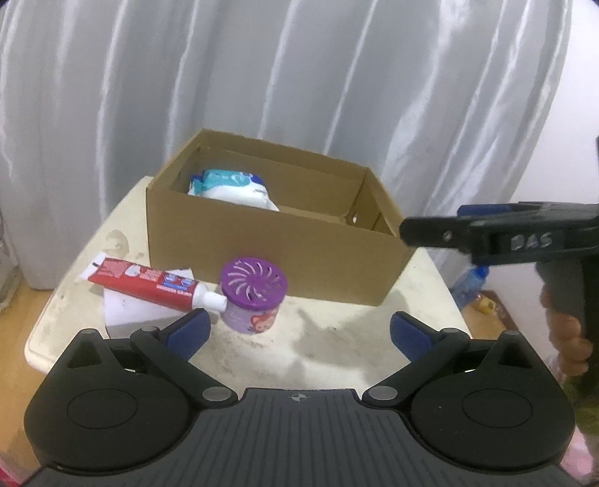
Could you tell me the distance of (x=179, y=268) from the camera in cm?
36.0

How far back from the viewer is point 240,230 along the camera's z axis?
1.083ft

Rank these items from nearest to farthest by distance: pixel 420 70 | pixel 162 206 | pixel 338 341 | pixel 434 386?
1. pixel 434 386
2. pixel 162 206
3. pixel 338 341
4. pixel 420 70

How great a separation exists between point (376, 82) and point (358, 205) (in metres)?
0.327

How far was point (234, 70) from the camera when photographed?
0.520 metres

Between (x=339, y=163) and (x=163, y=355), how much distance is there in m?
0.545

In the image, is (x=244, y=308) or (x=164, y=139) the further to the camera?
(x=164, y=139)

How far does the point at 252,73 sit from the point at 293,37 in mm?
129

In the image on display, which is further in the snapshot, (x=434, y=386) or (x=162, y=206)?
(x=162, y=206)

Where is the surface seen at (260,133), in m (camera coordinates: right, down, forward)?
(-0.102, -0.291, 0.630)

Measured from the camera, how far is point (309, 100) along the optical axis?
60.8 cm

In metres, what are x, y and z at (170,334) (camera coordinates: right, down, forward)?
(-0.052, 0.032, 0.098)

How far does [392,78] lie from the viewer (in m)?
0.571

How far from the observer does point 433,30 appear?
493 millimetres

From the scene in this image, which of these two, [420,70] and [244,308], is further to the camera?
[420,70]

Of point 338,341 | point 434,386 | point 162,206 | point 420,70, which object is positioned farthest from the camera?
point 420,70

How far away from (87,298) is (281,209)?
42.3 centimetres

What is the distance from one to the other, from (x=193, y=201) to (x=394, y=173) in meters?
0.610

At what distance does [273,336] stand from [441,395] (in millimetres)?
320

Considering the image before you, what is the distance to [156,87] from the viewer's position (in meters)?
0.524

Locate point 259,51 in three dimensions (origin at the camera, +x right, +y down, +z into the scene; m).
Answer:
(-0.095, -0.452, 0.498)

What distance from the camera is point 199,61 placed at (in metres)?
0.527

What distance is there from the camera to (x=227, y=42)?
1.585ft
